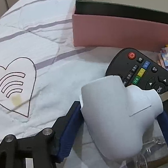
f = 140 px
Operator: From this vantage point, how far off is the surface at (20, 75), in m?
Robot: ~0.14 m
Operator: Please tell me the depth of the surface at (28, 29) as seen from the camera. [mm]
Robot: ~169 mm
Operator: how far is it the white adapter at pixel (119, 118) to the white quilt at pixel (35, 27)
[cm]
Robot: ~16 cm
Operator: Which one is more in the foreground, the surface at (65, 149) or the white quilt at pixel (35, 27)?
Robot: the surface at (65, 149)
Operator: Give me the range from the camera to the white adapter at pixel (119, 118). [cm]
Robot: ~8 cm
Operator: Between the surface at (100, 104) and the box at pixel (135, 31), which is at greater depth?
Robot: the box at pixel (135, 31)
